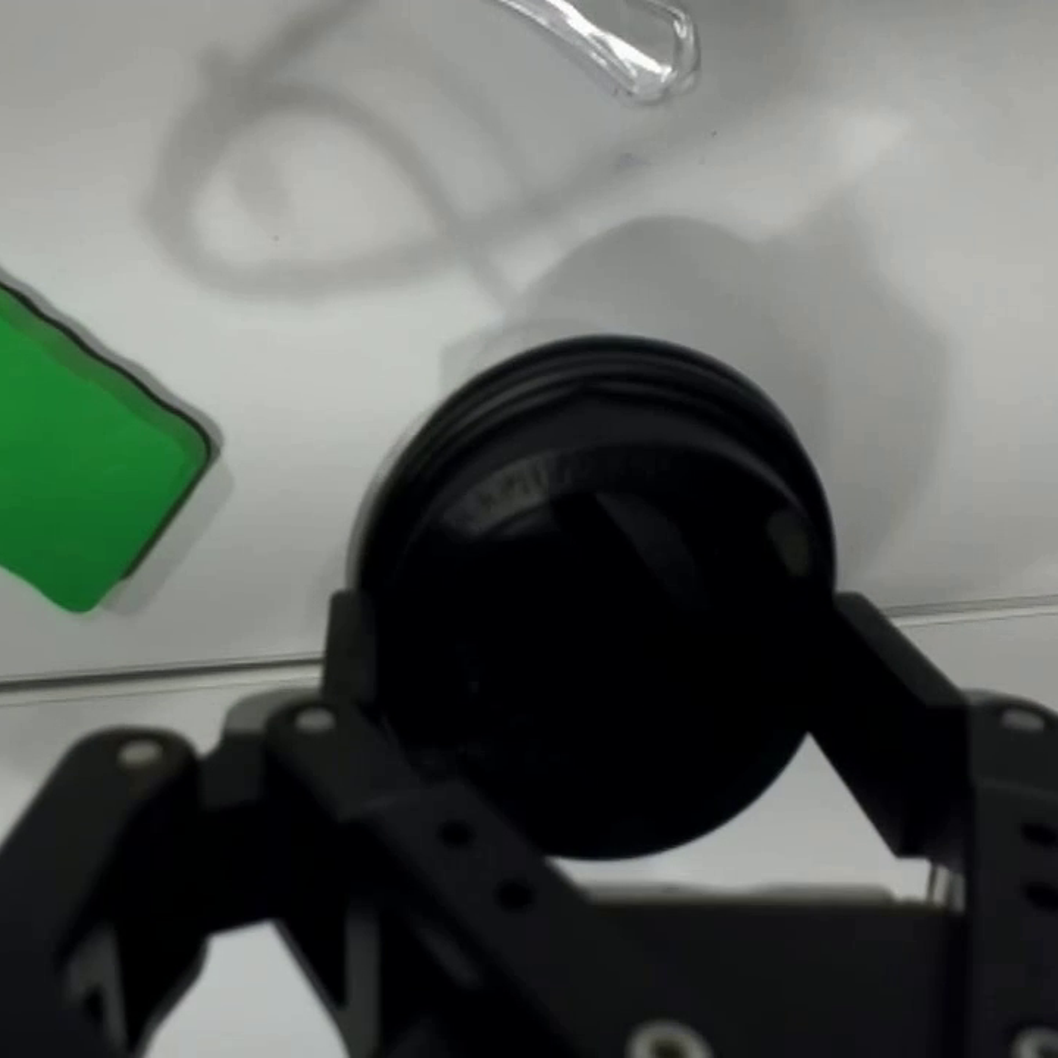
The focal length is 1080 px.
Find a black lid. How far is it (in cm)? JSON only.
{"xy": [597, 545], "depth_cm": 15.6}
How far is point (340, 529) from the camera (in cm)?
27.8
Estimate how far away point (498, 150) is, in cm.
24.1
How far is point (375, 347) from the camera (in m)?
0.260
